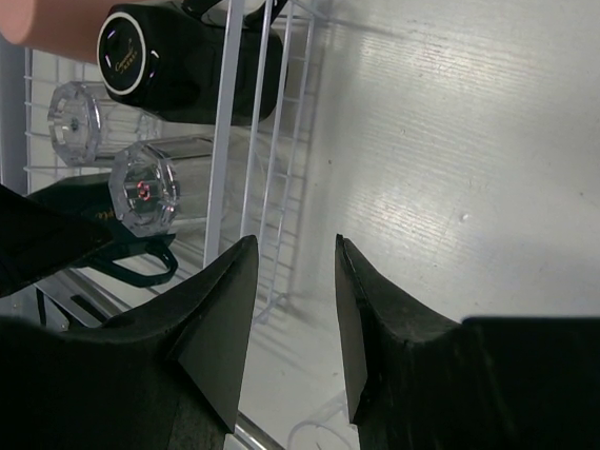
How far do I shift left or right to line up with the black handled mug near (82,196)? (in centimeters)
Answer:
Left 17.9 centimeters.
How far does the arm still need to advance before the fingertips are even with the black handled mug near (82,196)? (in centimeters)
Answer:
12.8 centimeters.
